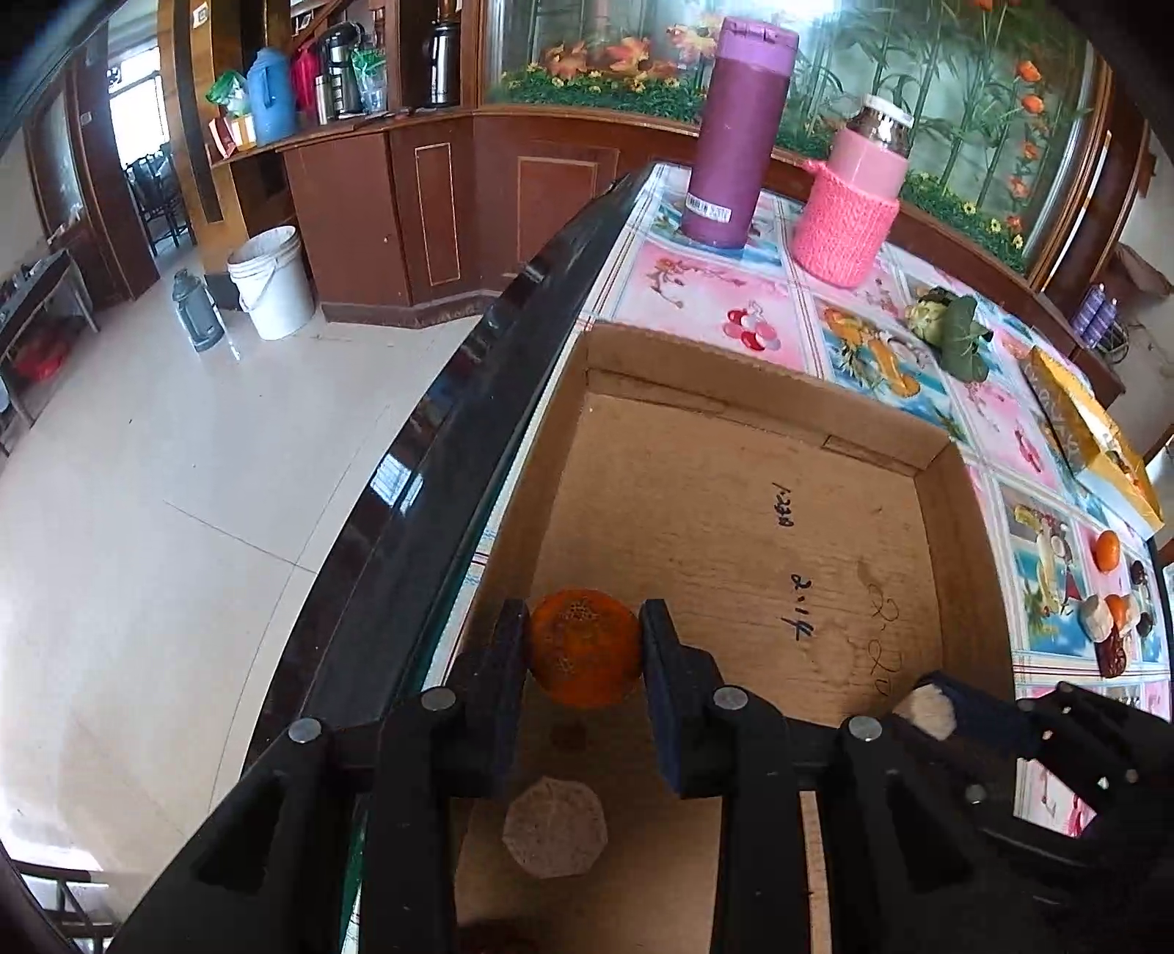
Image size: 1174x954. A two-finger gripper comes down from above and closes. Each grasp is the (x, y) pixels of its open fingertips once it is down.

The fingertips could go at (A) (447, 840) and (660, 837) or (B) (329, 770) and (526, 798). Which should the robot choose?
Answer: A

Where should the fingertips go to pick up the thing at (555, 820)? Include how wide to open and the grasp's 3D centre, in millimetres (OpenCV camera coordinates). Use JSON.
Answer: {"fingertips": [[470, 829], [634, 806]], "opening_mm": 50, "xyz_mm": [-10, 98, 109]}

